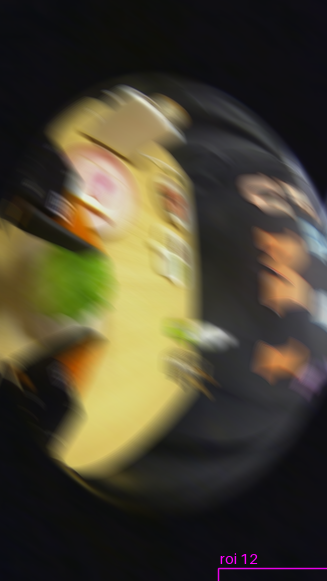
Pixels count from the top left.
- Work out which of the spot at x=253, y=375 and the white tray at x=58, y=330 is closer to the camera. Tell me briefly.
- Going with the white tray at x=58, y=330.
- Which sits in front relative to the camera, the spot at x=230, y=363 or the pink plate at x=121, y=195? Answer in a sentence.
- The pink plate at x=121, y=195 is the nearer one.
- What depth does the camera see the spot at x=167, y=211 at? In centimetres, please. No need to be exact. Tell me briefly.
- Depth: 41 centimetres.
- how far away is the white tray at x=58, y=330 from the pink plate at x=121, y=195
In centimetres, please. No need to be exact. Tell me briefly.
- Just about 29 centimetres.
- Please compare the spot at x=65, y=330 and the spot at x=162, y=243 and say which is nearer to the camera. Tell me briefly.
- The spot at x=65, y=330, I think.
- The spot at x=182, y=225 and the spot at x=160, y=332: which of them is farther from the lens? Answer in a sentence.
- I'd go with the spot at x=182, y=225.
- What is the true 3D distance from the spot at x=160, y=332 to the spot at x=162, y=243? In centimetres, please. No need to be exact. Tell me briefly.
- roughly 25 centimetres
